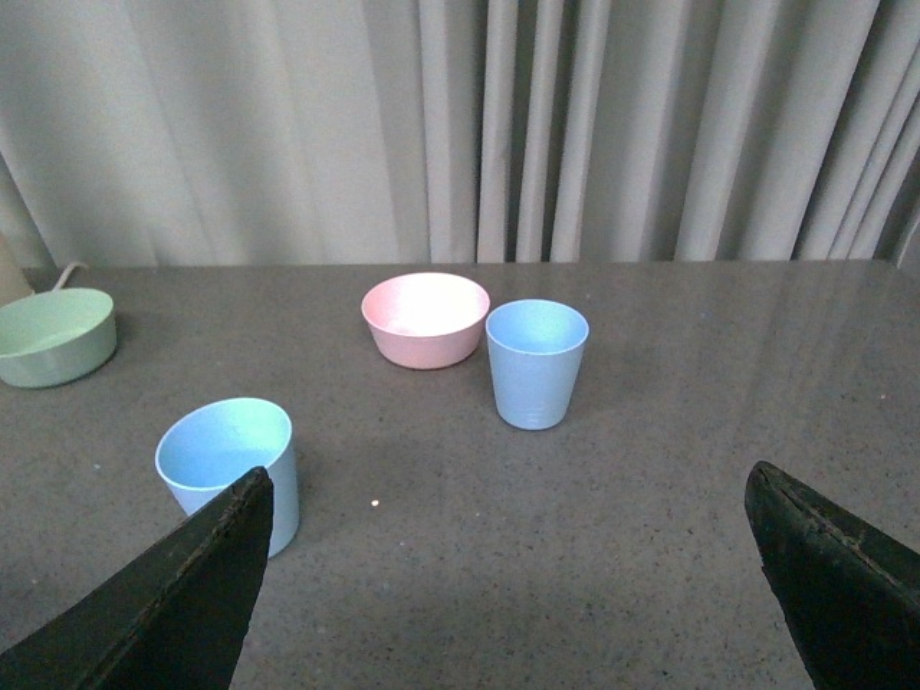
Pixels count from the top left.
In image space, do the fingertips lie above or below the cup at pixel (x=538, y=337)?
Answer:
Below.
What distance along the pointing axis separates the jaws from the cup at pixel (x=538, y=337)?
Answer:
~33.3 centimetres.
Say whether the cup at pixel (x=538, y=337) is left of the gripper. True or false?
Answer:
False.
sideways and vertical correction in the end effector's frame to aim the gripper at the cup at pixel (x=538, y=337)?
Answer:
Right by 5.4 centimetres, down by 15.3 centimetres.
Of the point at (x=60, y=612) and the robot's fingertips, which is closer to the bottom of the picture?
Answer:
The point at (x=60, y=612).
